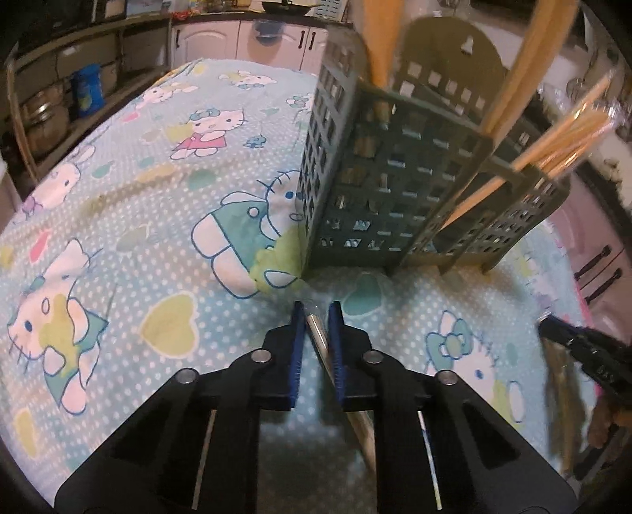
- How far apart are the surface at (351, 398) and the surface at (340, 261) in real space, point to point? Reply in plain English.
- 3.4 inches
- quick q: the green caddy at pixel (399, 186) farther from cam than the surface at (179, 247)?
- No
- how far the surface at (240, 213) from the surface at (477, 342)
Reply in plain English.
- Approximately 7.2 inches.
